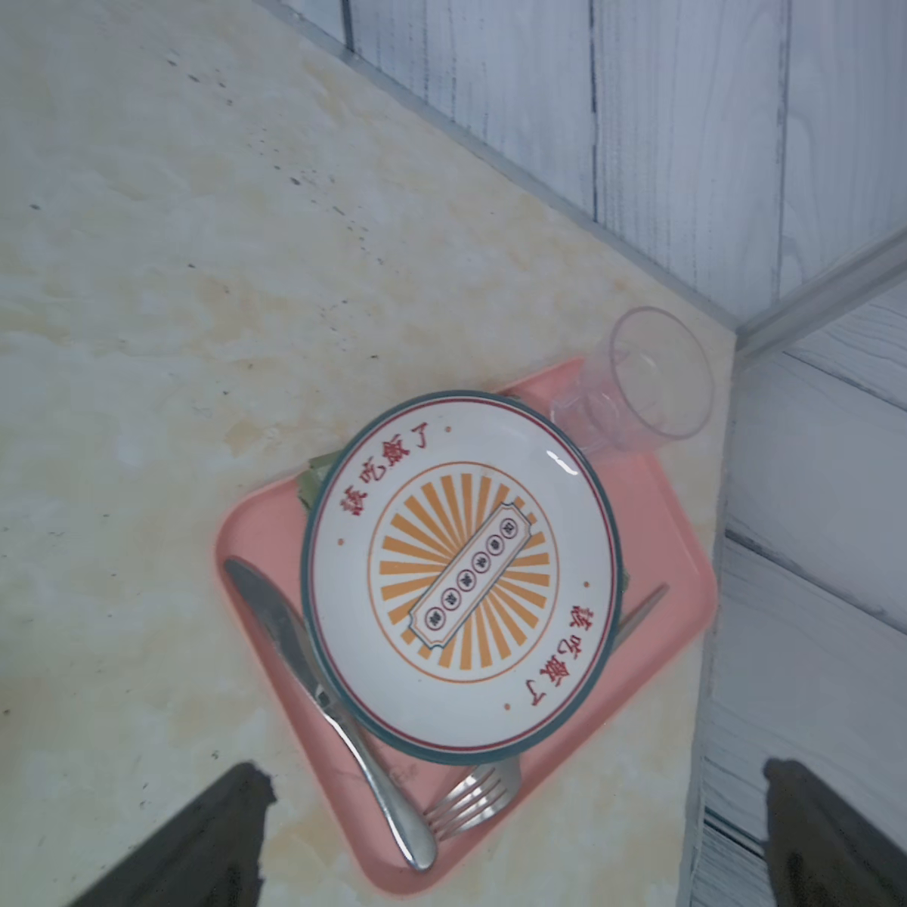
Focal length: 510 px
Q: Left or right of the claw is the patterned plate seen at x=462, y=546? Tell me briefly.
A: Left for the patterned plate.
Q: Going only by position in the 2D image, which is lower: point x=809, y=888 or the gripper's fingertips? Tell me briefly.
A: In the 2D image, point x=809, y=888 appears lower than the gripper's fingertips.
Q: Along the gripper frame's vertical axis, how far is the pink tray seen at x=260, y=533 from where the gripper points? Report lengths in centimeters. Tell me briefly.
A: It's 6.2 centimeters down in the gripper's frame.
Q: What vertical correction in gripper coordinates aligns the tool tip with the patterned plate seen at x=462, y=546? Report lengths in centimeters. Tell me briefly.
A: You'd move 8.7 centimeters down.
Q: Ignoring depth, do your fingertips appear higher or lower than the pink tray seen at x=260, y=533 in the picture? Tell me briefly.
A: The fingertips are lower in the picture.
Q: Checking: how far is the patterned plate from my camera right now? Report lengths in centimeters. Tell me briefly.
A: The patterned plate sits about 31.4 centimeters away.
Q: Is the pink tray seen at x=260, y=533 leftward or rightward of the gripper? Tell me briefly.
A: Should be left.
